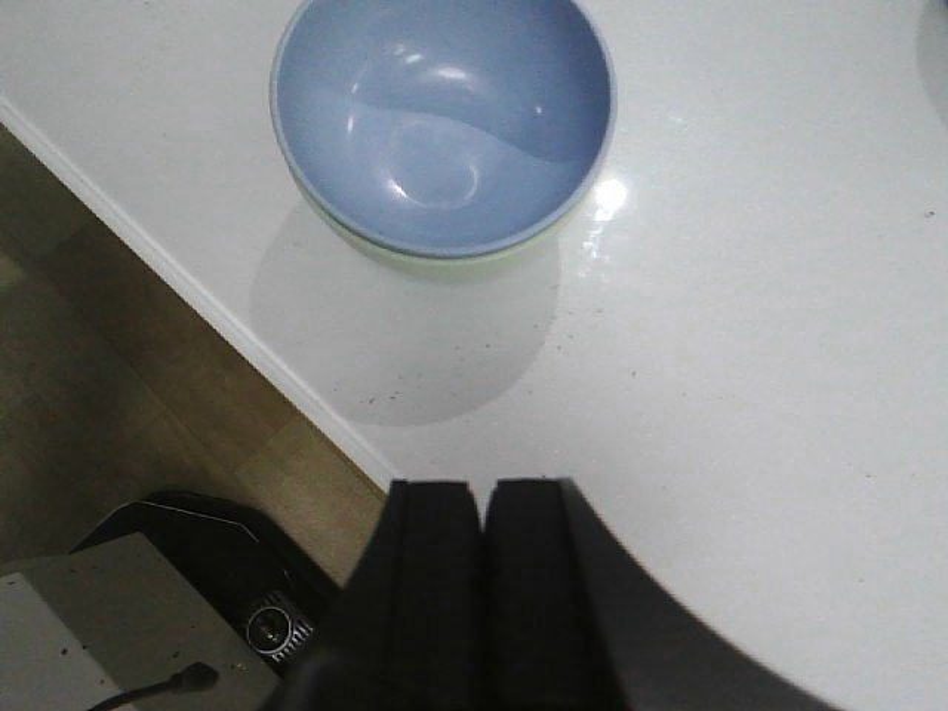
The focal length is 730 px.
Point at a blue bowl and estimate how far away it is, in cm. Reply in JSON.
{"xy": [442, 125], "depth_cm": 34.1}
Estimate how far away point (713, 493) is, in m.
0.306
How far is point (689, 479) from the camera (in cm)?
30.8
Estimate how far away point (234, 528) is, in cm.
99.1
